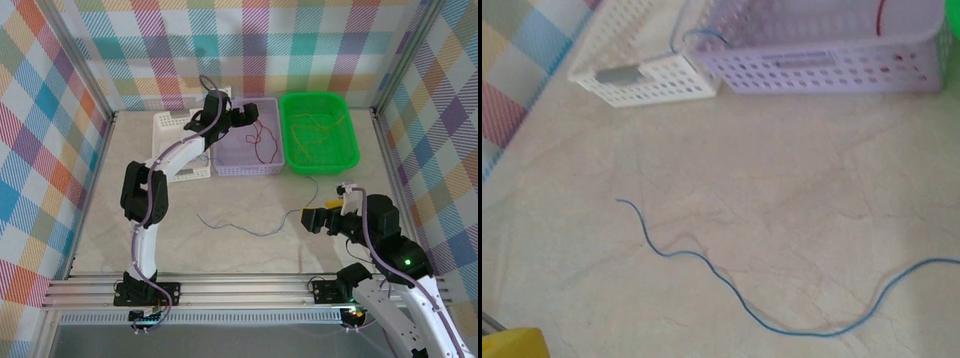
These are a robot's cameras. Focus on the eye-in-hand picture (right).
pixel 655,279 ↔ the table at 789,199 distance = 6.4 inches
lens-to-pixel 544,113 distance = 29.9 inches
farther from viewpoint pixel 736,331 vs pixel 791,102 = pixel 791,102
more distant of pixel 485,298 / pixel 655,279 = pixel 485,298
